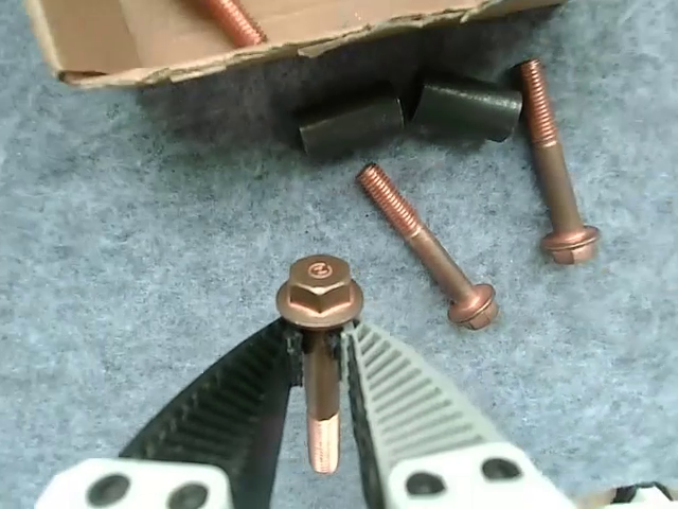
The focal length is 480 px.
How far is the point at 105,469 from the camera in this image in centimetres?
7.4

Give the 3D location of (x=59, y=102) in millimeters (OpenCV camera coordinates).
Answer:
(-94, -51, 162)

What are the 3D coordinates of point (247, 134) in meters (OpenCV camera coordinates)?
(-0.032, -0.042, 0.169)

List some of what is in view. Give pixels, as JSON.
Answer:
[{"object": "bolt", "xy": [319, 299]}]

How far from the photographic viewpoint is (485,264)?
18.7 cm

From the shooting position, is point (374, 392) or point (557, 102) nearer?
point (374, 392)

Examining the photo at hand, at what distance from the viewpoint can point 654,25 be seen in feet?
0.541

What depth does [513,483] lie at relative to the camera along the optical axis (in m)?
0.073

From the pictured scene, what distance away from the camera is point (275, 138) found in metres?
0.170

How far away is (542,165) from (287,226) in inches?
3.74

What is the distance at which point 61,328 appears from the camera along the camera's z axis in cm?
18.5

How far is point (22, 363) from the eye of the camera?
18.8 cm

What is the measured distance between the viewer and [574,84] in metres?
0.169

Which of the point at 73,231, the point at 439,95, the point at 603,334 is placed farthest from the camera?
the point at 603,334

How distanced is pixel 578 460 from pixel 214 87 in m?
0.218

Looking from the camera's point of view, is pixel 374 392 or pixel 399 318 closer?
pixel 374 392

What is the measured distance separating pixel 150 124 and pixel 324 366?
0.345ft
